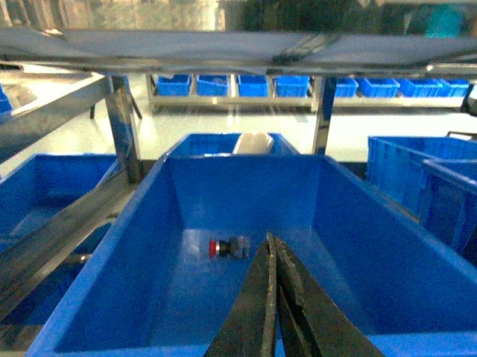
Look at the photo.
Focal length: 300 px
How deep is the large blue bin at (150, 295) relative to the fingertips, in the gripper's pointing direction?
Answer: In the gripper's forward direction, the gap from the tips to the large blue bin at (150, 295) measures 210 mm.
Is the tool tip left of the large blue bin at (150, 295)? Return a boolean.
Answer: false
